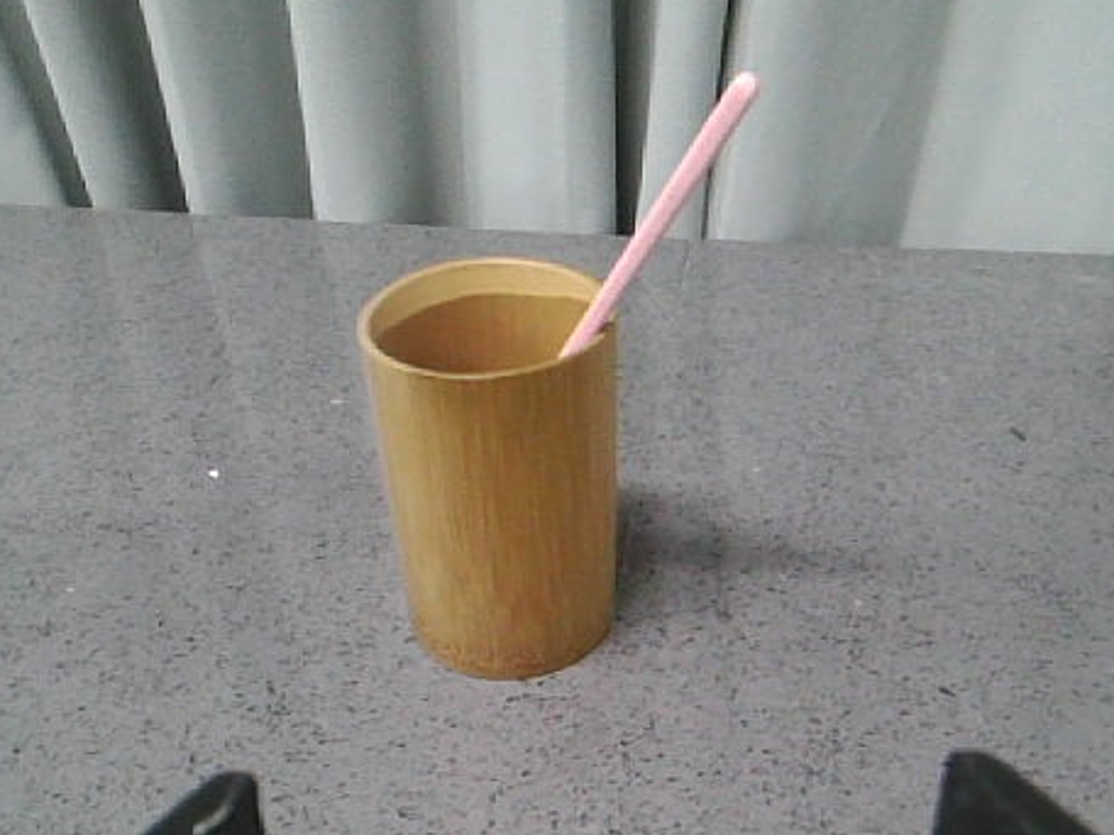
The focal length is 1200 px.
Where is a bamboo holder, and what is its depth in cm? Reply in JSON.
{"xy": [492, 428], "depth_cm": 36.1}
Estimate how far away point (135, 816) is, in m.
0.39
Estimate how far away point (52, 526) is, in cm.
50.9
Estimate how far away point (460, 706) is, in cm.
42.5
